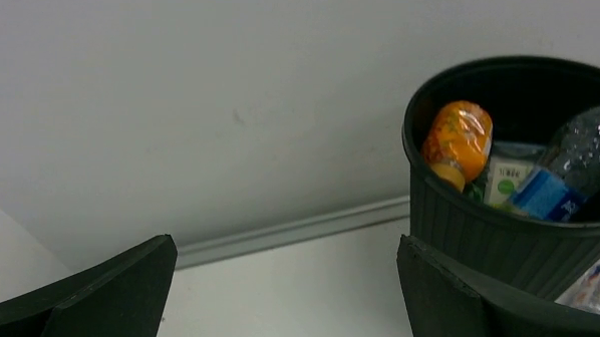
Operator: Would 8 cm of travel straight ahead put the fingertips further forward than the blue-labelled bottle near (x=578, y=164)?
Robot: No.
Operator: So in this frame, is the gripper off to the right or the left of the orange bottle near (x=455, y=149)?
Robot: Left.
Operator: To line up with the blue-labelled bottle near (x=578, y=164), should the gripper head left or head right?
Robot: Right.
